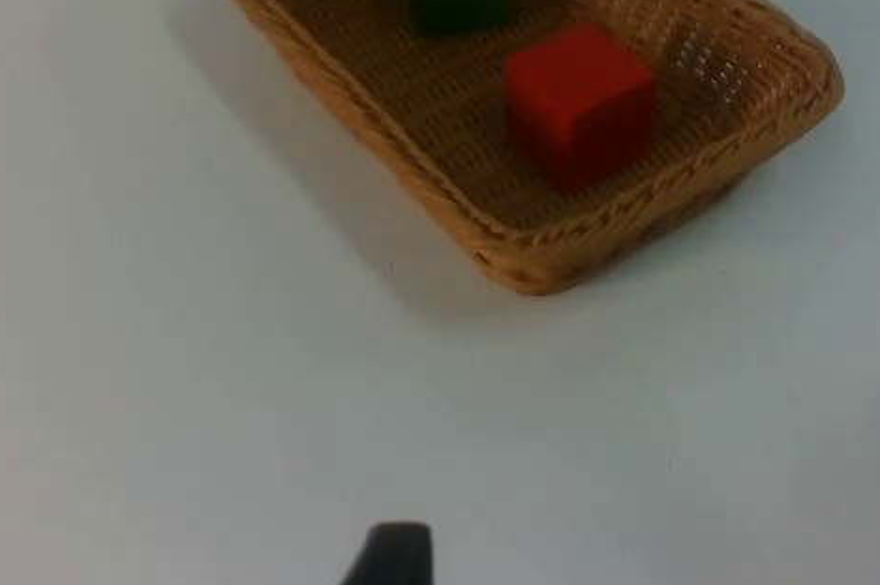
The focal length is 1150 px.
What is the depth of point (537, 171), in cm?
54.0
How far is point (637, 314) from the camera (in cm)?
50.2
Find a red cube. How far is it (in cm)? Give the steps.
Position in the image: (578, 89)
Edge pixels: (512, 137), (652, 73)
Size in pixels = sqrt((652 - 512)**2 + (137 - 73)**2) = 154 px
Physical size ~ 7.2 cm
Depth = focal length * physical size / size in pixels = 1150 * 7.2 / 154 = 53.8 cm
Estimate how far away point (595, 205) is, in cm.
53.0
